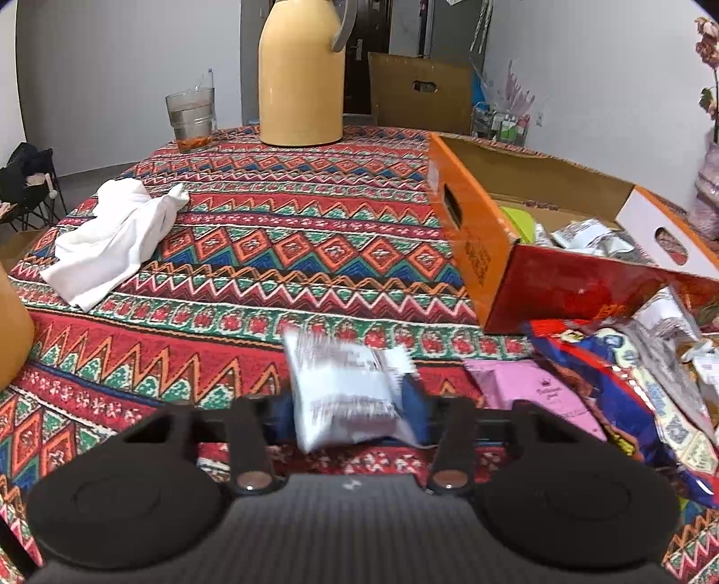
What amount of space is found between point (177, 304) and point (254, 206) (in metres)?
0.154

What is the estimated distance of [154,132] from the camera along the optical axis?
2340 millimetres

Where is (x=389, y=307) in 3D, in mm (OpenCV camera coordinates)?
(24, 5, 223)

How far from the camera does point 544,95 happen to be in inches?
58.37

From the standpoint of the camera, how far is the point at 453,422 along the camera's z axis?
3.43 inches

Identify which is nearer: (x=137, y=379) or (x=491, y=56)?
(x=137, y=379)

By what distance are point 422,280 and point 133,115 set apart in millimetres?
3257

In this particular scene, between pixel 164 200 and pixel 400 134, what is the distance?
1.546 ft

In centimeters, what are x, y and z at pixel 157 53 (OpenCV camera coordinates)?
(-163.5, -205.1, 185.0)

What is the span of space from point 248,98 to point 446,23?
1863 millimetres

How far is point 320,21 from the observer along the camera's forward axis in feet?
1.208

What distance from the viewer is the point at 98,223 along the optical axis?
9.72 inches

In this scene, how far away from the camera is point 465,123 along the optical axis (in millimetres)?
1089

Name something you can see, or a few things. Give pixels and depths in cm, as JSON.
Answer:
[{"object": "bench", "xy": [270, 251], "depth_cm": 26.9}, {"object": "white pack", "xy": [344, 393], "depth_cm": 12.9}, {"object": "open orange box", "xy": [477, 237], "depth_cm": 21.6}]

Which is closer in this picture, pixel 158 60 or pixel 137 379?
pixel 137 379

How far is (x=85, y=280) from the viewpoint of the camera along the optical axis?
0.688 ft

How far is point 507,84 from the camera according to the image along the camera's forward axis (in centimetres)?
194.3

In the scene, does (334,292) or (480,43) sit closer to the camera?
(334,292)
